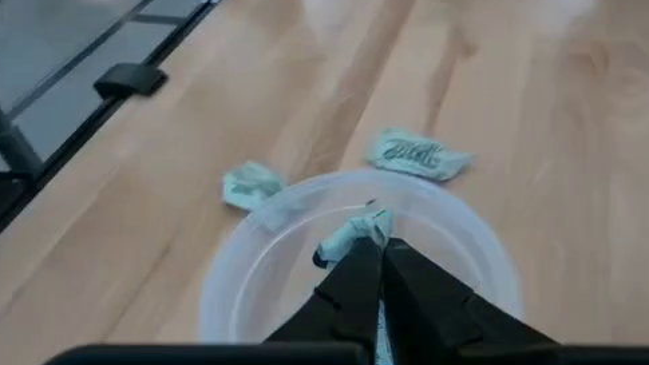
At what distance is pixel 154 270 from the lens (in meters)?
0.23

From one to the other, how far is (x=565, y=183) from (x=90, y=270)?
0.25 meters

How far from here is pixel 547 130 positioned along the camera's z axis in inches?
9.48

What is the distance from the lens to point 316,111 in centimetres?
28.5

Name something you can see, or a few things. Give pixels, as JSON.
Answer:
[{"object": "packet", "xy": [347, 235]}]

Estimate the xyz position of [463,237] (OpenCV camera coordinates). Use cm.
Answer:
(5.1, 2.0, 15.5)

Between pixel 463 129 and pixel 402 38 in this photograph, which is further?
pixel 402 38

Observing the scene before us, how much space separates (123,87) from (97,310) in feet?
0.60

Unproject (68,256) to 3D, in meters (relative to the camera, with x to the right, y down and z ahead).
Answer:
(-0.142, 0.041, 0.243)

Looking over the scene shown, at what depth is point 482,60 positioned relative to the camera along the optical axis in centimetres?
28.9

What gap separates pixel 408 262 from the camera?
89 mm

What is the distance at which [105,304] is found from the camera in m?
0.22

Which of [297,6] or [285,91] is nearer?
[285,91]

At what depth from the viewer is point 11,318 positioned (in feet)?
0.73

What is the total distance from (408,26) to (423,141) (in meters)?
0.13

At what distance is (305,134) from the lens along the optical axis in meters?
0.27

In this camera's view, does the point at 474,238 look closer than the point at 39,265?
Yes

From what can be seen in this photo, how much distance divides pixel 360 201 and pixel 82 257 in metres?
0.16
